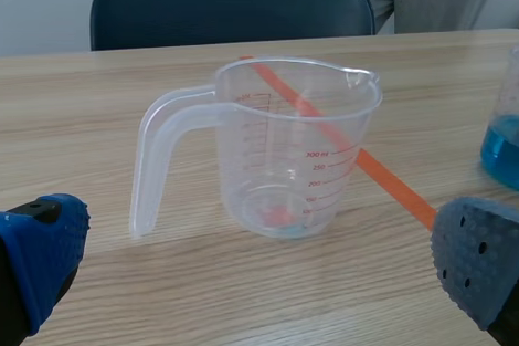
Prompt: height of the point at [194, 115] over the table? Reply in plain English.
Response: The point at [194, 115] is 7.6 centimetres above the table.

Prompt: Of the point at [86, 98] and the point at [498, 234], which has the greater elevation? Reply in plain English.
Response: Of the point at [86, 98] and the point at [498, 234], the point at [498, 234] is higher.

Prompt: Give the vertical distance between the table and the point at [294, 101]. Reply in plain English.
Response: The point at [294, 101] is 6.8 centimetres above the table.

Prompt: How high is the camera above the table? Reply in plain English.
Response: The lens's height over the table is 17.4 centimetres.

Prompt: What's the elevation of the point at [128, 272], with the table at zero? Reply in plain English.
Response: The point at [128, 272] is 0.0 centimetres above the table.

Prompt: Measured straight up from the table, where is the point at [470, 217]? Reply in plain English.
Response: The point at [470, 217] is 12.0 centimetres above the table.

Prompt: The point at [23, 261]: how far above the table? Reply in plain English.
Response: The point at [23, 261] is 11.3 centimetres above the table.

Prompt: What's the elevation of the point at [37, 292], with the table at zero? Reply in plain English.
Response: Relative to the table, the height of the point at [37, 292] is 10.4 centimetres.

